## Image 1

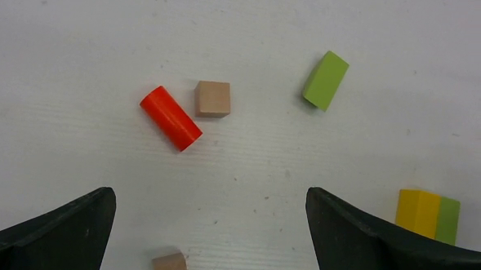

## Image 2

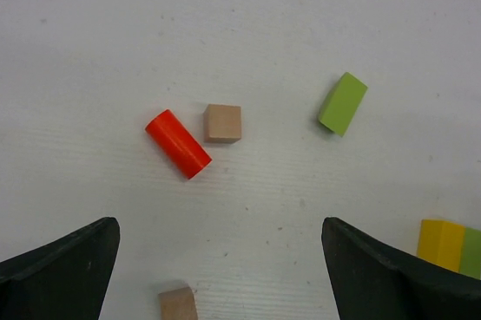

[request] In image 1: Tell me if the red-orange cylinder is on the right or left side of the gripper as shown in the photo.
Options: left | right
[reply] left
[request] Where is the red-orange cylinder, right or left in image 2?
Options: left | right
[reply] left
